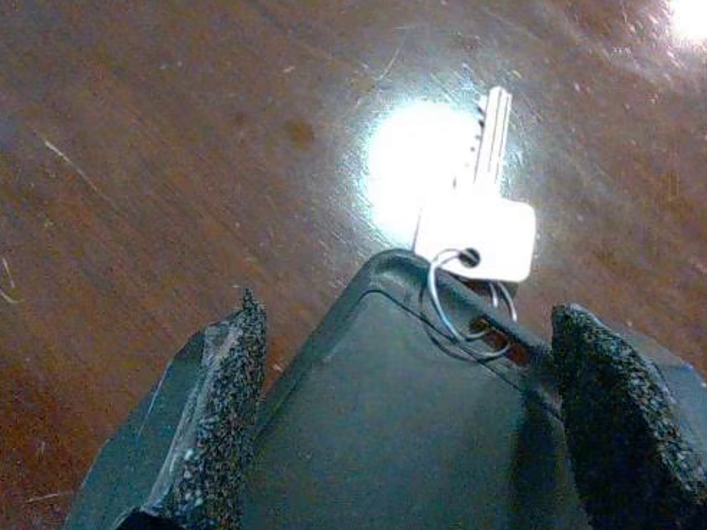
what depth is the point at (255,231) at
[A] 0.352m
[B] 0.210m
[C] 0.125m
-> [C]
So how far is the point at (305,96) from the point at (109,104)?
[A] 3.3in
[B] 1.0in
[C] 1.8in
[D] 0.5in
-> [C]
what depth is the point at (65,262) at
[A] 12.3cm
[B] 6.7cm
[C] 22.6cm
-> [A]
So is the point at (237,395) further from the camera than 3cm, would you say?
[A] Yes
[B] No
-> [A]
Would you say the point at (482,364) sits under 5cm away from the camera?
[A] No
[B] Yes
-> [A]
